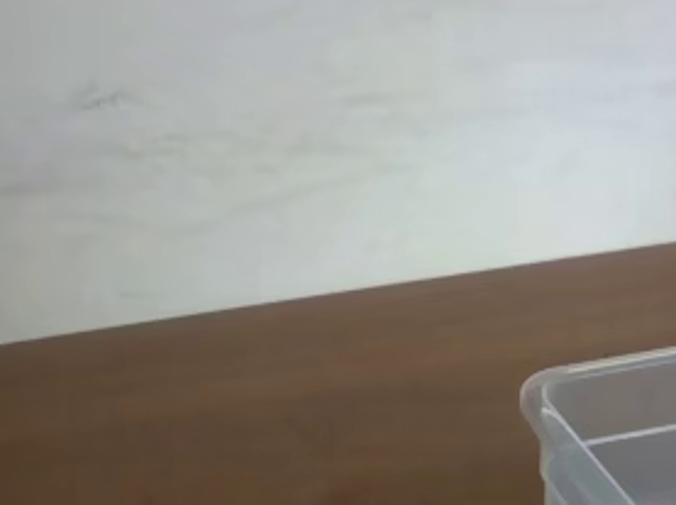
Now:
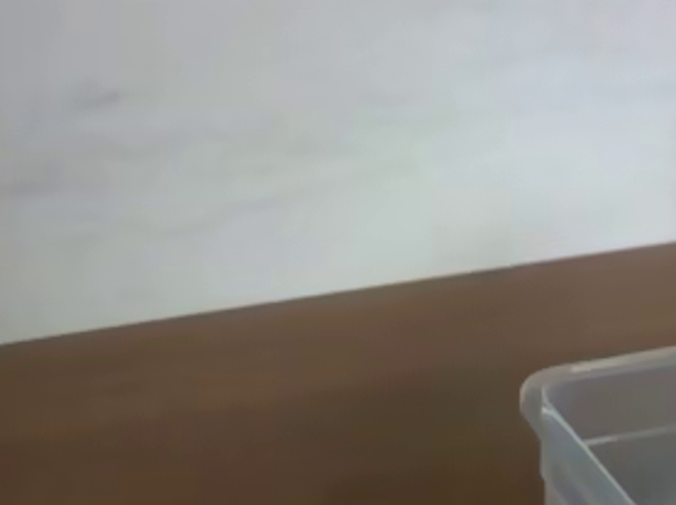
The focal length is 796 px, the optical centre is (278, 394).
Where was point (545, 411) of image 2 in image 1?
[545, 411]
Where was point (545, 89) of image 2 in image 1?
[545, 89]
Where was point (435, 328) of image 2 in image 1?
[435, 328]
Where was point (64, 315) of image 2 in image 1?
[64, 316]
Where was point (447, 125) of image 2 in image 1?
[447, 126]
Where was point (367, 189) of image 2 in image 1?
[367, 189]
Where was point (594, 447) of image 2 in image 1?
[593, 447]
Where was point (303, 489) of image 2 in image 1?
[303, 489]
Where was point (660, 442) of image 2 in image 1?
[660, 442]
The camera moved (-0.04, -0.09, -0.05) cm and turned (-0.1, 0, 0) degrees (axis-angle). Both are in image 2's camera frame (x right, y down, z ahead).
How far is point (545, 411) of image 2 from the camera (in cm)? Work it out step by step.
Match in image 1: (545, 411)
Lens distortion: small
Corrected for the turn = (545, 411) rotated by (0.1, 0, 0) degrees = (545, 410)
Parallax in y = 410 - 411 = -1 px, too small to triangulate
Estimated depth: about 27.5 cm
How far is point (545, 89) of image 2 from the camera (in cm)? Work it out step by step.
Match in image 1: (545, 89)
Lens distortion: small
Corrected for the turn = (545, 89) rotated by (0.1, 0, 0) degrees = (545, 87)
Parallax in y = 87 - 89 = -2 px, too small to triangulate
Estimated depth: about 57.1 cm
